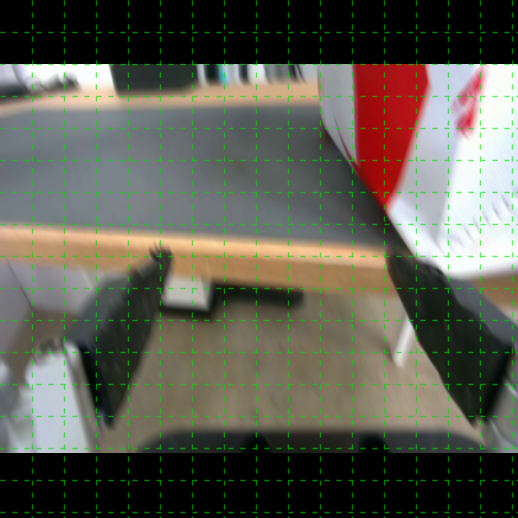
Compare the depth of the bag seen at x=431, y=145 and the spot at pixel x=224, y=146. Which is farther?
the spot at pixel x=224, y=146
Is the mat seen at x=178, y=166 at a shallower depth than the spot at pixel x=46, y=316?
yes
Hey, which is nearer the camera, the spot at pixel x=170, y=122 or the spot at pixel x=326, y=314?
the spot at pixel x=170, y=122
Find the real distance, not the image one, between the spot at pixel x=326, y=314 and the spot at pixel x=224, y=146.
roughly 0.959 meters
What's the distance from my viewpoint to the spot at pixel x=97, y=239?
roughly 0.235 meters
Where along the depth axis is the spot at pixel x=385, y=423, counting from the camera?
roughly 0.879 meters
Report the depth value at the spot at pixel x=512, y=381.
roughly 0.072 meters
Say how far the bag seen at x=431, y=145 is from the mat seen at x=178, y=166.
roughly 0.271 meters
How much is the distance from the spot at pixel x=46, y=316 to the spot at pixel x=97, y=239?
roughly 1.415 meters
